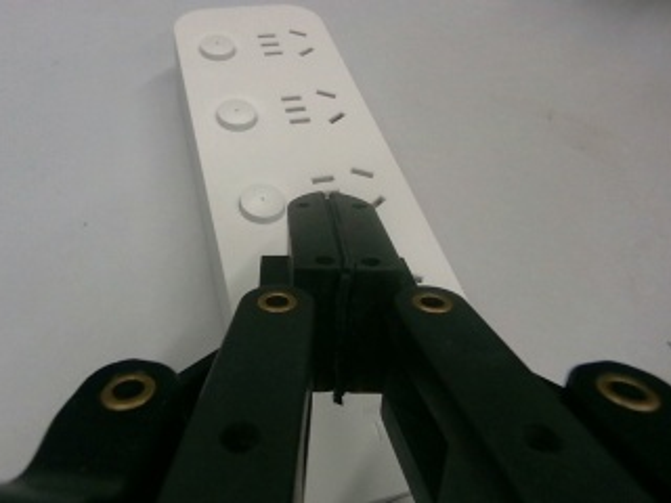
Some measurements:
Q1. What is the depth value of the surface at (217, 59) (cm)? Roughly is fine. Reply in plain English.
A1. The camera is 19 centimetres from the surface at (217, 59).

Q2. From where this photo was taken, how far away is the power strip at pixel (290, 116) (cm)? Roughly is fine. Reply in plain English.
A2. The camera is 18 centimetres from the power strip at pixel (290, 116).

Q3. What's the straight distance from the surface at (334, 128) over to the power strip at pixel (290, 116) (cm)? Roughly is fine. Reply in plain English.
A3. Somewhere around 2 centimetres.

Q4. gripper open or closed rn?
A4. Closed, fingertips together.

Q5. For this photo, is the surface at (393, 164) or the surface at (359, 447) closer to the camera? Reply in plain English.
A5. The nearer one is the surface at (359, 447).

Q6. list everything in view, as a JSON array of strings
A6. ["white power strip", "black gripper", "pale flat surface"]

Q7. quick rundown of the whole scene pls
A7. A white power strip with round buttons and slotted sockets lies on a plain, pale surface. A black gripper with brass-coloured rings at its joints reaches in from the bottom of the frame and hides part of the strip.

